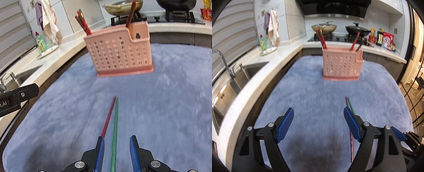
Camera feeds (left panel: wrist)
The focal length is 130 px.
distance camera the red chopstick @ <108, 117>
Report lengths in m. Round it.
0.27 m
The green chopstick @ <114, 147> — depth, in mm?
205 mm
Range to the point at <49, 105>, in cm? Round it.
39 cm
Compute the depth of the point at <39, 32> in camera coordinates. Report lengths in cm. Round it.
98 cm
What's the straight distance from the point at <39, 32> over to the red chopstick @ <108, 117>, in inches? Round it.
44 in
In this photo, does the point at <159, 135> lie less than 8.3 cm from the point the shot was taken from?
no
